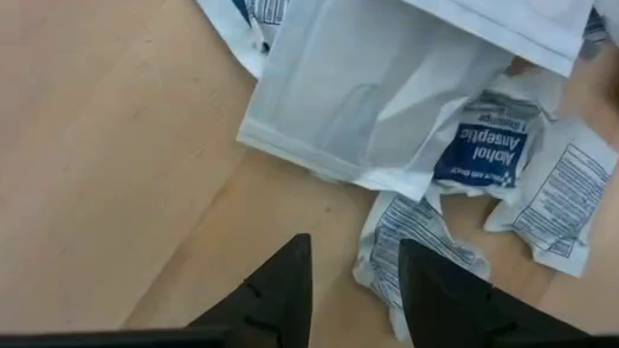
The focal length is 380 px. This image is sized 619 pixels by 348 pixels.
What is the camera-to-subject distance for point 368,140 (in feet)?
0.356

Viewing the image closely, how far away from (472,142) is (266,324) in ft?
0.266

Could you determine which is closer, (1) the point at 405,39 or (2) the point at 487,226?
(1) the point at 405,39

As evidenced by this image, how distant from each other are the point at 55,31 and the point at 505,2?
0.111 m

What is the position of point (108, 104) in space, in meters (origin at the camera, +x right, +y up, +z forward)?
(-0.055, 0.019, 0.106)

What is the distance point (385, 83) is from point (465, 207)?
2.27 inches

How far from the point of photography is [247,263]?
0.117m

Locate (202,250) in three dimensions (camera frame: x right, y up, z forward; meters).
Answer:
(-0.031, -0.023, 0.114)

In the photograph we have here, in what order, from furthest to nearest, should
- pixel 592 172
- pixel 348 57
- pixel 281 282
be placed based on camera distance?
pixel 592 172 > pixel 348 57 > pixel 281 282

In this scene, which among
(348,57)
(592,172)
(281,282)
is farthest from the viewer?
(592,172)

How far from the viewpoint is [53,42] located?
0.337 feet

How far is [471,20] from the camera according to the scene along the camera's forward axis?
82 mm

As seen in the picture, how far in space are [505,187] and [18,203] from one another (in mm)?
138

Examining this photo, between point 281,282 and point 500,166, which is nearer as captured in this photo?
point 281,282

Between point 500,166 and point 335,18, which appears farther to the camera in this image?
point 500,166

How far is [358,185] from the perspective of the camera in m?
0.122

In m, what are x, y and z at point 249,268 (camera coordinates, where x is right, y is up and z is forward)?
(-0.018, -0.029, 0.117)

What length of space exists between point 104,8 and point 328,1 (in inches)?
2.40

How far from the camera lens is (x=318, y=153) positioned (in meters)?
0.112

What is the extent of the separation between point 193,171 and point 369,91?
5.5 centimetres

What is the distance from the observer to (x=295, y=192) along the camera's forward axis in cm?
11.9

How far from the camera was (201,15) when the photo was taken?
0.361ft

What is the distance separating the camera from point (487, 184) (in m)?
0.115
